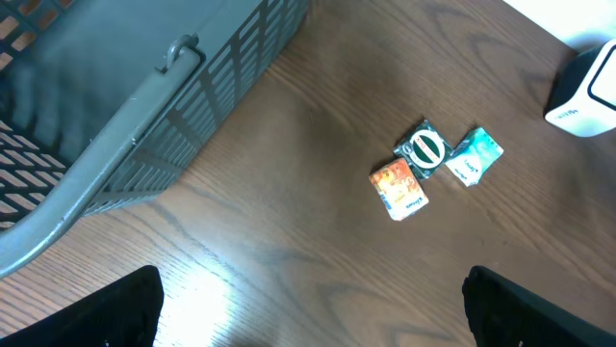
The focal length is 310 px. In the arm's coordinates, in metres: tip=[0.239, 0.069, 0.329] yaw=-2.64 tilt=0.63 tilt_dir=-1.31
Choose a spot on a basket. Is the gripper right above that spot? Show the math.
Basket: pixel (71, 178)
Going straight down, the gripper lands at: (266, 234)
Error right in the picture ≈ -0.113 m
Error up in the picture ≈ 0.041 m
Picture right, in the arm's axes = (cos(yaw), sin(yaw)) = (cos(-2.64), sin(-2.64)) = (-0.877, -0.481)
Picture up, in the arm's axes = (-sin(yaw), cos(yaw)) = (0.481, -0.877)
Move = error right · picture right + error up · picture up = -0.113 · (-0.877, -0.481) + 0.041 · (0.481, -0.877) = (0.119, 0.018) m
New position = tip + move = (0.239, 0.069) + (0.119, 0.018) = (0.358, 0.087) m
Distance to move = √(0.119² + 0.018²) = 0.120 m
Lined up (within 0.02 m)? 0.120 ≥ 0.02, so no
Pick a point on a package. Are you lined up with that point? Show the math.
Package: pixel (395, 182)
Going straight down, the gripper lands at: (266, 234)
Error right in the picture ≈ 0.171 m
Error up in the picture ≈ 0.073 m
Picture right, in the arm's axes = (cos(yaw), sin(yaw)) = (cos(-2.64), sin(-2.64)) = (-0.877, -0.481)
Picture up, in the arm's axes = (-sin(yaw), cos(yaw)) = (0.481, -0.877)
Move = error right · picture right + error up · picture up = 0.171 · (-0.877, -0.481) + 0.073 · (0.481, -0.877) = (-0.115, -0.146) m
New position = tip + move = (0.239, 0.069) + (-0.115, -0.146) = (0.124, -0.077) m
Distance to move = √((-0.115)² + (-0.146)²) = 0.186 m
Lined up (within 0.02 m)? 0.186 ≥ 0.02, so no
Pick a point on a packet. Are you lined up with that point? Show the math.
Packet: pixel (424, 148)
Going straight down, the gripper lands at: (266, 234)
Error right in the picture ≈ 0.220 m
Error up in the picture ≈ 0.123 m
Picture right, in the arm's axes = (cos(yaw), sin(yaw)) = (cos(-2.64), sin(-2.64)) = (-0.877, -0.481)
Picture up, in the arm's axes = (-sin(yaw), cos(yaw)) = (0.481, -0.877)
Move = error right · picture right + error up · picture up = 0.220 · (-0.877, -0.481) + 0.123 · (0.481, -0.877) = (-0.134, -0.214) m
New position = tip + move = (0.239, 0.069) + (-0.134, -0.214) = (0.105, -0.145) m
Distance to move = √((-0.134)² + (-0.214)²) = 0.252 m
Lined up (within 0.02 m)? 0.252 ≥ 0.02, so no
